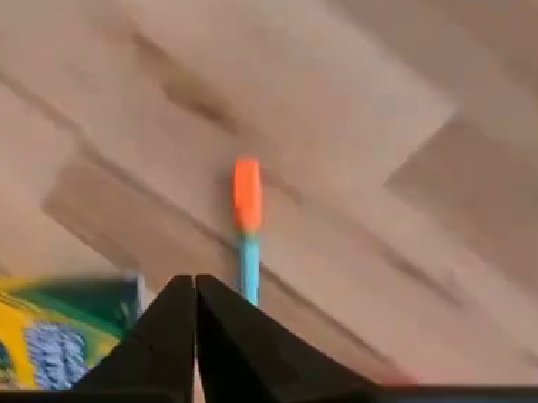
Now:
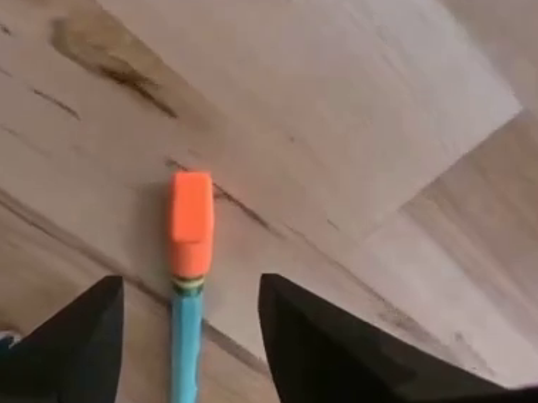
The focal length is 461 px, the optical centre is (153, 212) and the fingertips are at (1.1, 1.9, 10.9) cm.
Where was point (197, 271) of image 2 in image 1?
[252, 227]
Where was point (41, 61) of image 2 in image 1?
[157, 105]
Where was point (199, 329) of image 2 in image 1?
[258, 266]
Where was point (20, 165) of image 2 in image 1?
[146, 164]
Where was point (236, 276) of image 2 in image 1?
[283, 232]
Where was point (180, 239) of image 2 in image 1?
[239, 207]
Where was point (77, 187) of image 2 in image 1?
[179, 176]
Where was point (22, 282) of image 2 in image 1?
[145, 239]
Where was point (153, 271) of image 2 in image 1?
[226, 228]
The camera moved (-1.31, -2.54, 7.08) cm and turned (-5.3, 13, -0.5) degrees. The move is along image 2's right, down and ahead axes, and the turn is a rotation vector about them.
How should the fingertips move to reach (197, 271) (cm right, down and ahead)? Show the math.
Same point in image 1: (252, 227)
Lens distortion: small
Without the rotation = (252, 227) rotated by (5.3, -13, 0.5) degrees = (146, 185)
Parallax in y = 185 - 271 = -86 px
Pixels from centre = 185 - 212 = -27 px
Depth = (focal length * move down - pixels from centre * move ahead) / parallax = (461 * (-2.54) - (-27) * 7.08) / (-86) = (-1170.94 - (-191.16)) / (-86) = -979.78 / (-86) = 11.4 cm
Right of the camera = (x - centre x) * depth / focal length = (197 - 153) * 11.4 / 461 = 1.1 cm
Down from the camera = (y - centre y) * depth / focal length = (271 - 212) * 11.4 / 461 = 1.5 cm
Offset = (right, down, depth) - fingertips = (1.1, 1.5, 11.4) - (1.1, 1.9, 10.9) = (0.0, -0.4, 0.5) cm
Is that point where the fingertips would close? maybe
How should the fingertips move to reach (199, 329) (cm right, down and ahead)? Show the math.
Same point in image 1: (258, 266)
Lens distortion: small
Without the rotation = (258, 266) rotated by (5.3, -13, 0.5) degrees = (151, 223)
Parallax in y = 223 - 329 = -106 px
Pixels from centre = 223 - 212 = 11 px
Depth = (focal length * move down - pixels from centre * move ahead) / parallax = (461 * (-2.54) - 11 * 7.08) / (-106) = (-1170.94 - 77.88) / (-106) = -1248.82 / (-106) = 11.8 cm
Right of the camera = (x - centre x) * depth / focal length = (199 - 153) * 11.8 / 461 = 1.2 cm
Down from the camera = (y - centre y) * depth / focal length = (329 - 212) * 11.8 / 461 = 3.0 cm
Offset = (right, down, depth) - fingertips = (1.2, 3.0, 11.8) - (1.1, 1.9, 10.9) = (0.1, 1.1, 0.9) cm
Is that point where the fingertips would close? maybe
